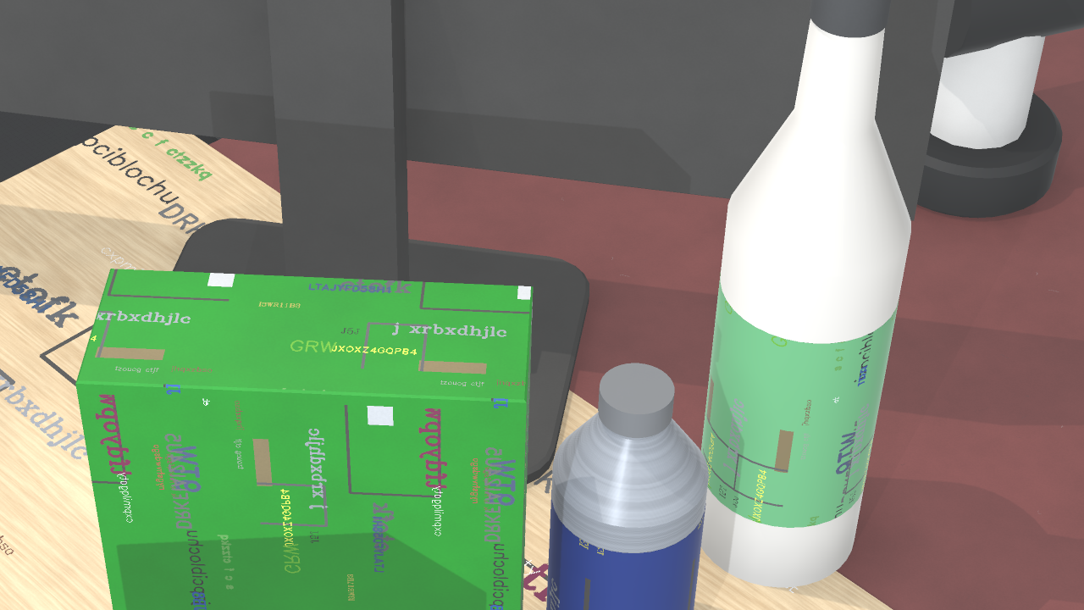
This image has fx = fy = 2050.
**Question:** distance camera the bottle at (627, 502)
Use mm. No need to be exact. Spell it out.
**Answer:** eight hundred twenty-two millimetres

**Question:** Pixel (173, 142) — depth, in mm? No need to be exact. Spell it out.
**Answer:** one thousand one hundred eighty-eight millimetres

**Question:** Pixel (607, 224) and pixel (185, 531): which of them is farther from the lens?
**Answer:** pixel (607, 224)

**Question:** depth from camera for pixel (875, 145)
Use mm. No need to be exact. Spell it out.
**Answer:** eight hundred thirteen millimetres

